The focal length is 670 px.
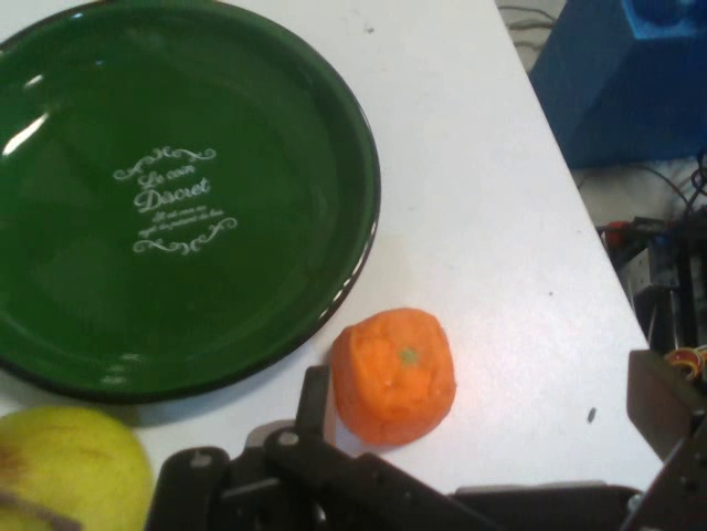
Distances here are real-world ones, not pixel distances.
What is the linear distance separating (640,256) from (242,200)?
19.00 inches

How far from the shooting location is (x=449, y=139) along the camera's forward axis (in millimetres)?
393

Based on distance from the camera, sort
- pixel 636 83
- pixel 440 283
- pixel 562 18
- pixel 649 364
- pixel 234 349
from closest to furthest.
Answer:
1. pixel 649 364
2. pixel 234 349
3. pixel 440 283
4. pixel 636 83
5. pixel 562 18

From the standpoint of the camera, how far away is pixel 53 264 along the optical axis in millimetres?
336

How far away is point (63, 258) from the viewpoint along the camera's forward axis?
338mm

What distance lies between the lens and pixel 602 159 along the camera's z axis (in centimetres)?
101.5

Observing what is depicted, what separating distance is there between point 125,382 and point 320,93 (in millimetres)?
181

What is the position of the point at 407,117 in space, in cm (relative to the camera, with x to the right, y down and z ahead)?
(3.1, -8.7, 39.6)

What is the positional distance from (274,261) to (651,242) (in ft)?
1.575

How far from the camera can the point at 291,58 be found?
372 mm

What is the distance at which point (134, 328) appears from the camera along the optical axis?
328 mm

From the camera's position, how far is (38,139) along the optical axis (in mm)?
360

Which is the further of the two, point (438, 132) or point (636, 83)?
point (636, 83)

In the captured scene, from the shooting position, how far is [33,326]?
0.312 m

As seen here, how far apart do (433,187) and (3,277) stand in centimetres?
22.7

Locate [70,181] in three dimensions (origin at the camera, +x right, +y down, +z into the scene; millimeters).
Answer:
(-149, -43, 354)

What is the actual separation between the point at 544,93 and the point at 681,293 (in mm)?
454

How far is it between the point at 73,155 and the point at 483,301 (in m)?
0.232

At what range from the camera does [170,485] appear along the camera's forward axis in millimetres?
114

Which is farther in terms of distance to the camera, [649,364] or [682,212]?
[682,212]

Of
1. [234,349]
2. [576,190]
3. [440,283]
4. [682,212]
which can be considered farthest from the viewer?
[682,212]

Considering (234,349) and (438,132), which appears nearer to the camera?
(234,349)

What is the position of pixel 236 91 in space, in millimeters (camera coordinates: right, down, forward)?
(-67, -98, 380)
